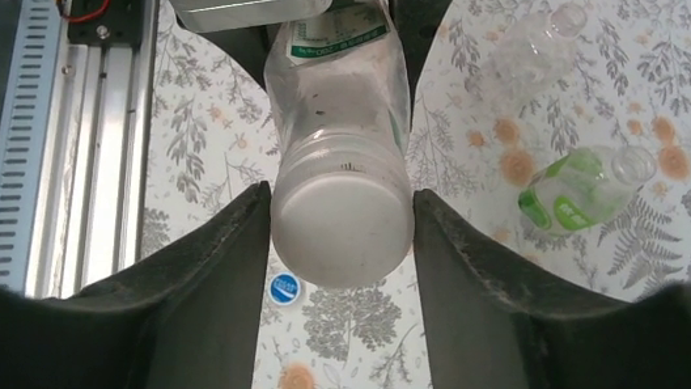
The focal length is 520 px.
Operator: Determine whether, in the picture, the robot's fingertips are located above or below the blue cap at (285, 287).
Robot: Above
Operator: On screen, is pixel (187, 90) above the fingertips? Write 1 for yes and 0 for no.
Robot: 1
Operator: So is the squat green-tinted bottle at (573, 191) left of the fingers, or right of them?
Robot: Right
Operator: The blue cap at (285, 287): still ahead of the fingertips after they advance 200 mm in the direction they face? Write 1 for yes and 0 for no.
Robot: 0
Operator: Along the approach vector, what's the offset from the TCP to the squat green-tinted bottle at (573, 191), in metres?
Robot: Around 0.160 m
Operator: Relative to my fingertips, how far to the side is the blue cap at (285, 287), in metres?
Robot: 0.053 m left
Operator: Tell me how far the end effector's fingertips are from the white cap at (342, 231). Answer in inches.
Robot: Around 0.5 in
